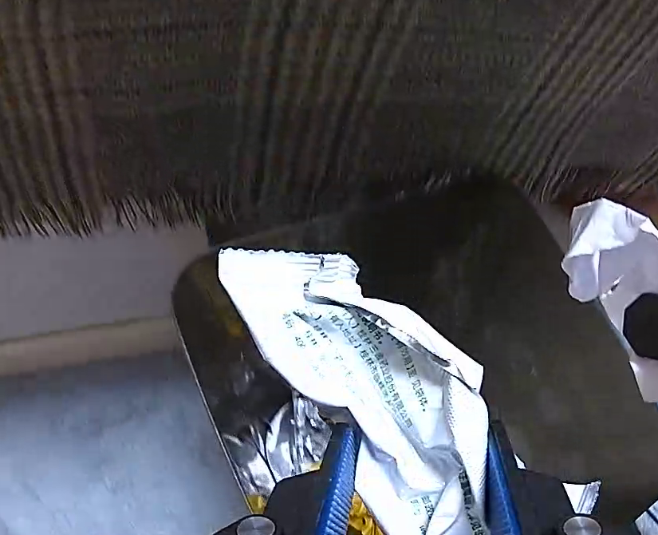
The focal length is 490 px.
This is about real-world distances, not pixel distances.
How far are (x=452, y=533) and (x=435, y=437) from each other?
0.025 metres

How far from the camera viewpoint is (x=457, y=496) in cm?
10.3

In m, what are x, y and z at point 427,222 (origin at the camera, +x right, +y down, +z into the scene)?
(0.049, -0.023, 0.243)

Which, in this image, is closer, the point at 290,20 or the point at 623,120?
the point at 290,20

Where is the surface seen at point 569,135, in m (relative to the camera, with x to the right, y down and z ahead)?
(0.127, -0.075, 0.237)

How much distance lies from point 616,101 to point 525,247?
0.308 feet

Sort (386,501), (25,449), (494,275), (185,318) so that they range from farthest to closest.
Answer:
(25,449), (494,275), (185,318), (386,501)

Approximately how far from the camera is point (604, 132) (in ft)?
0.778

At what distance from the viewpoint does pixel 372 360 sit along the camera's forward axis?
126 millimetres

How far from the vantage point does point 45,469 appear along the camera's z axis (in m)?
0.365

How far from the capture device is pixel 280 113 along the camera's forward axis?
0.644 feet

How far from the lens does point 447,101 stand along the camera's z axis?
0.675ft

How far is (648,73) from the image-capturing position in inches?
7.75

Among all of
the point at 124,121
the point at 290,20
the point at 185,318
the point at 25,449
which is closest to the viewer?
the point at 290,20

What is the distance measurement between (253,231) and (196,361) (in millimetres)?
95

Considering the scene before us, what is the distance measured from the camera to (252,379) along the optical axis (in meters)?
0.190

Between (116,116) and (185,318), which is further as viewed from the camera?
(185,318)

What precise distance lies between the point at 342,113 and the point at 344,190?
0.056 meters

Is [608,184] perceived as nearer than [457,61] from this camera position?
No

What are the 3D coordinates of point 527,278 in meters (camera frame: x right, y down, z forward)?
(0.098, 0.004, 0.231)

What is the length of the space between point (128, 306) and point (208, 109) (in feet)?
0.810

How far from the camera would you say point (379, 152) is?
0.230m

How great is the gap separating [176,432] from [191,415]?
2.0 centimetres
